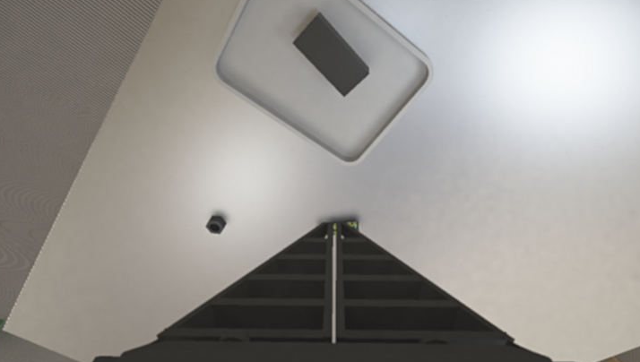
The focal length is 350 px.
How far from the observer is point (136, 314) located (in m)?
0.703

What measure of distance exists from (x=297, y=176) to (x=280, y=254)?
397 mm

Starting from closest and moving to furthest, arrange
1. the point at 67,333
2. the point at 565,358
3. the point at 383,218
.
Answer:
1. the point at 383,218
2. the point at 565,358
3. the point at 67,333

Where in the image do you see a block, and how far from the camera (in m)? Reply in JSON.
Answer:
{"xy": [332, 55], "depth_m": 0.369}

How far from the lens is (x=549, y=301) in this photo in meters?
0.576

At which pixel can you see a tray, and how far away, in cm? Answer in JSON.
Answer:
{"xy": [298, 87], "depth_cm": 41.8}

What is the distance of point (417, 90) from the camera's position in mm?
397

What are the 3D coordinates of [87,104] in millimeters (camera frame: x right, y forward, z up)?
(-980, 1503, 321)

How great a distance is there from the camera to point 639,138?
413 mm

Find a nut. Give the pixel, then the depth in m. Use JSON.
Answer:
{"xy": [213, 227], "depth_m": 0.548}

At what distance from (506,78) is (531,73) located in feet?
0.083

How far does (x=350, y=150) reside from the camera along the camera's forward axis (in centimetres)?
45.6

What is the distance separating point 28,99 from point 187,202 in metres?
1.478

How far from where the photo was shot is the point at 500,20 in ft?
1.189

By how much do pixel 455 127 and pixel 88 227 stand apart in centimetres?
59.0

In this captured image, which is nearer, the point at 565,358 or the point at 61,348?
the point at 565,358

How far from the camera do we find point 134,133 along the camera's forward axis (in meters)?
0.477

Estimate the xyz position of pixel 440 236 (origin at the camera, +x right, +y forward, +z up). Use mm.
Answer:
(185, 522, -85)

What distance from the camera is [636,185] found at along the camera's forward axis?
44.7 cm

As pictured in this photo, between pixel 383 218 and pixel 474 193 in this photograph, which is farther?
pixel 383 218
